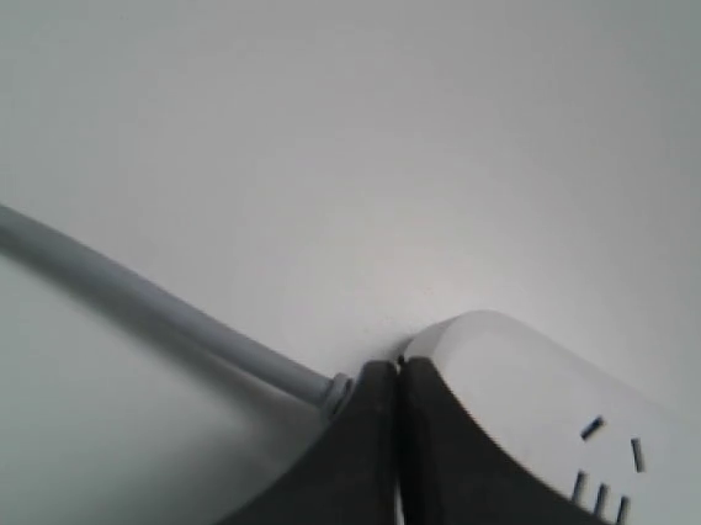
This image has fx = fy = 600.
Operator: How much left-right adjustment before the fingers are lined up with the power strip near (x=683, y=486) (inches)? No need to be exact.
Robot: Right by 3 inches
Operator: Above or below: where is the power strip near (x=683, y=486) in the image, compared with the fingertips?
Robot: Below
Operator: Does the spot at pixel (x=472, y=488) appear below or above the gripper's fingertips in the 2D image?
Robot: Below
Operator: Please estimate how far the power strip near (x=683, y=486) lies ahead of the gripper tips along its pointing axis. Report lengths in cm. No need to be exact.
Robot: 2 centimetres
